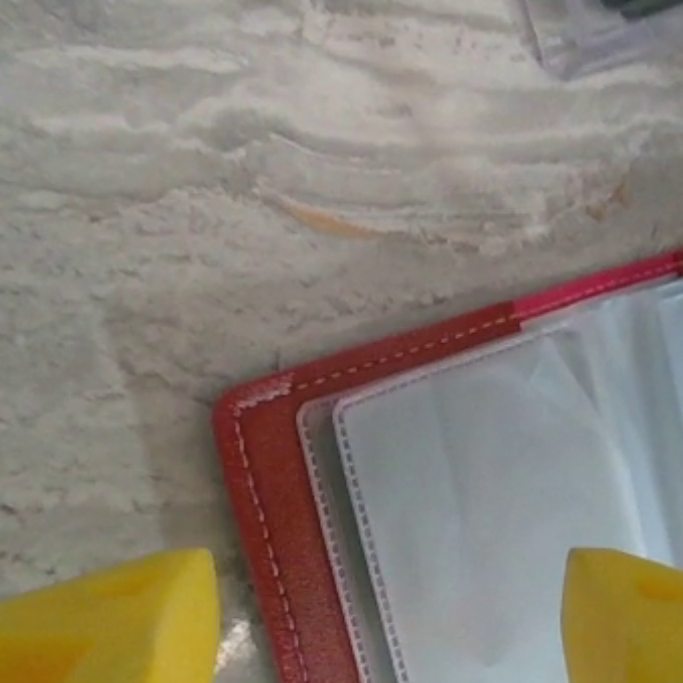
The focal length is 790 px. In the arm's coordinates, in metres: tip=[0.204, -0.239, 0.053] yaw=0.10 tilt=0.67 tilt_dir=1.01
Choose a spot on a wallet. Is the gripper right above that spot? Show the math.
Wallet: pixel (420, 474)
Spot straight below the gripper: (291, 530)
Error right in the picture ~ 0.023 m
Error up in the picture ~ 0.008 m
Picture right, in the arm's axes = (cos(yaw), sin(yaw)) = (cos(0.10), sin(0.10)) = (0.995, 0.100)
Picture up, in the arm's axes = (-sin(yaw), cos(yaw)) = (-0.100, 0.995)
Move = error right * picture right + error up * picture up = 0.023 * (0.995, 0.100) + 0.008 * (-0.100, 0.995) = (0.022, 0.010) m
Goal = tip + move = (0.204, -0.239) + (0.022, 0.010) = (0.226, -0.229) m
Distance to move = sqrt(0.022**2 + 0.010**2) = 0.024 m
Lined up (within 0.02 m)? 0.024 >= 0.02, so no
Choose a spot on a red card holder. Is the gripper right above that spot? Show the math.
Red card holder: pixel (258, 414)
Spot straight below the gripper: (291, 530)
Error right in the picture ~ -0.005 m
Error up in the picture ~ 0.019 m
Picture right, in the arm's axes = (cos(yaw), sin(yaw)) = (cos(0.10), sin(0.10)) = (0.995, 0.100)
Picture up, in the arm's axes = (-sin(yaw), cos(yaw)) = (-0.100, 0.995)
Move = error right * picture right + error up * picture up = -0.005 * (0.995, 0.100) + 0.019 * (-0.100, 0.995) = (-0.007, 0.018) m
Goal = tip + move = (0.204, -0.239) + (-0.007, 0.018) = (0.197, -0.221) m
Distance to move = sqrt((-0.007)**2 + 0.018**2) = 0.019 m
Lined up (within 0.02 m)? 0.019 < 0.02, so yes
